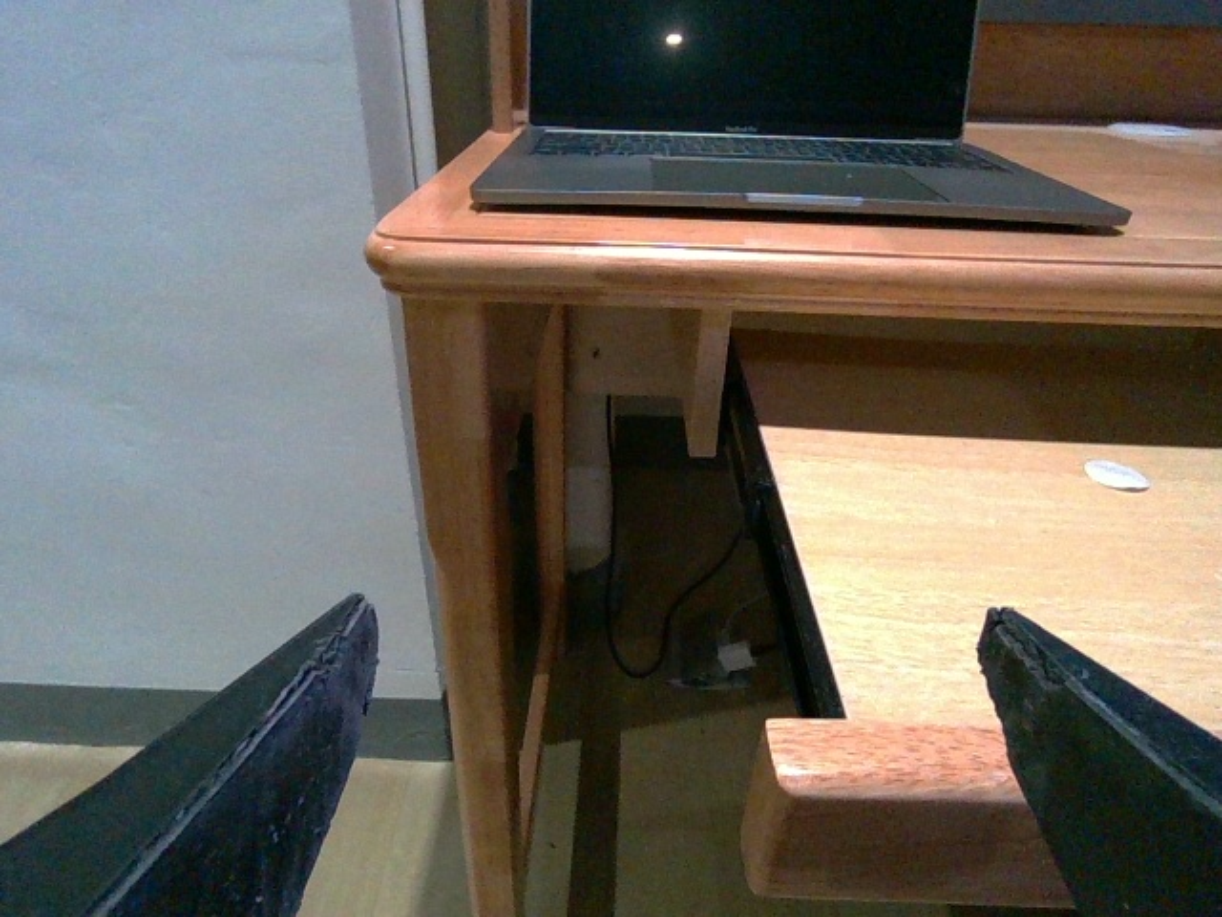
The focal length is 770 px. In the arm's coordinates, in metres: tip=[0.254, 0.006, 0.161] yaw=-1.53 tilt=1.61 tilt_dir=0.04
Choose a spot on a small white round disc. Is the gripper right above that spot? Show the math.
Small white round disc: at (1104, 472)
Where the gripper would land: below the image
Gap right in the image ≈ 0.211 m
Gap up in the image ≈ 0.213 m
Image right, in the arm's axes = (cos(yaw), sin(yaw)) = (cos(-1.53), sin(-1.53)) = (0.041, -0.999)
Image up, in the arm's axes = (-sin(yaw), cos(yaw)) = (0.999, 0.041)
Move = gap right × image right + gap up × image up = 0.211 × (0.041, -0.999) + 0.213 × (0.999, 0.041) = (0.221, -0.202) m
Target = tip + move = (0.254, 0.006) + (0.221, -0.202) = (0.475, -0.196) m
Length of the move = √(0.221² + (-0.202)²) = 0.299 m
Lined up (within 0.02 m)? 0.299 ≥ 0.02, so no
